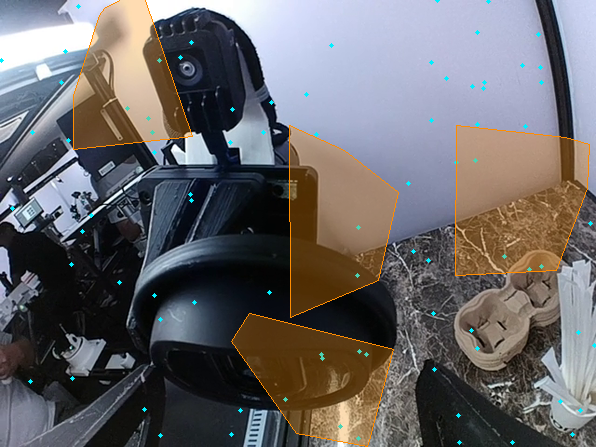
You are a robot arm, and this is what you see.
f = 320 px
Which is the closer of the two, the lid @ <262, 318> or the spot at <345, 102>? The lid @ <262, 318>
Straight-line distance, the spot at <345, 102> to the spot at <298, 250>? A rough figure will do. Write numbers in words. Twenty-five inches
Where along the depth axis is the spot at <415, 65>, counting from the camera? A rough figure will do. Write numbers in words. Twenty-two inches
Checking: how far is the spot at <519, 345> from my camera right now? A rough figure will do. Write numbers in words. Fourteen inches
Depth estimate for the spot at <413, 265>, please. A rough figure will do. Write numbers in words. Twenty-six inches
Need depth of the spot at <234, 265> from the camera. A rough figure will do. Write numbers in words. Three inches
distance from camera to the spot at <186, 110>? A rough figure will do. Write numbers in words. Five inches
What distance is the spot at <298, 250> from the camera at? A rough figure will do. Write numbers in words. Three inches
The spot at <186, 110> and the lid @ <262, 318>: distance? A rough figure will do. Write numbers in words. Four inches
